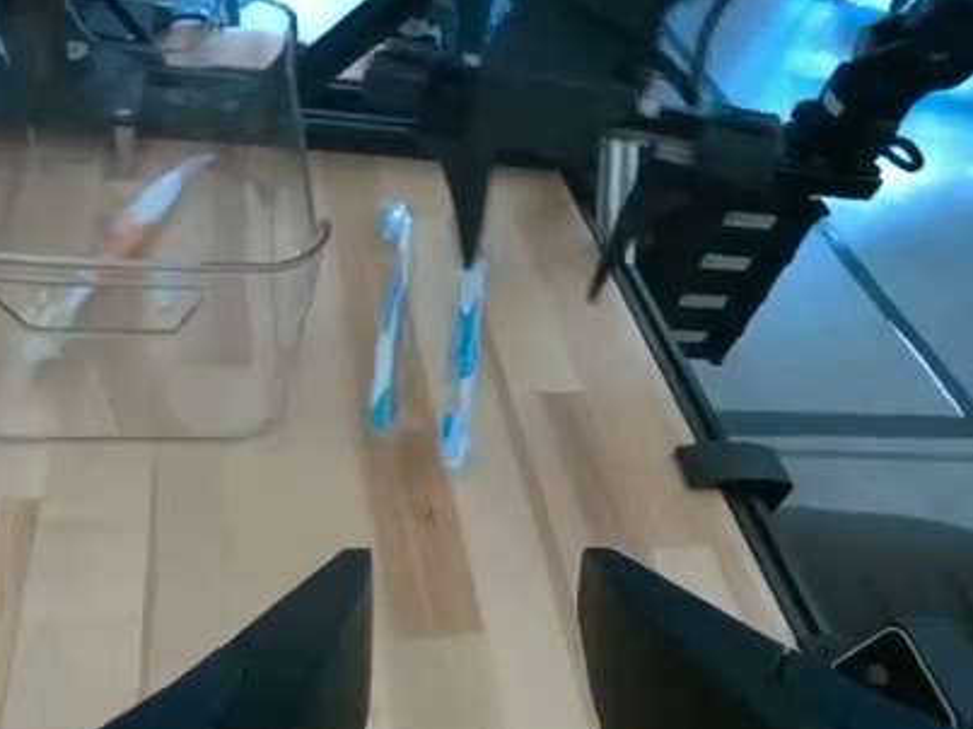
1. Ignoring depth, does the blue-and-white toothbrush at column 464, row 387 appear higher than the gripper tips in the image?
yes
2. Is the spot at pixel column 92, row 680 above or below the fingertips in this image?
below
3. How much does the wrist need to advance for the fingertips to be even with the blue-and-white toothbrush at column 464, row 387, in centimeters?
around 29.0 cm
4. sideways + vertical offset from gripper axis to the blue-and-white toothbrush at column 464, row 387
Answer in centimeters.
right 1.3 cm; down 5.9 cm
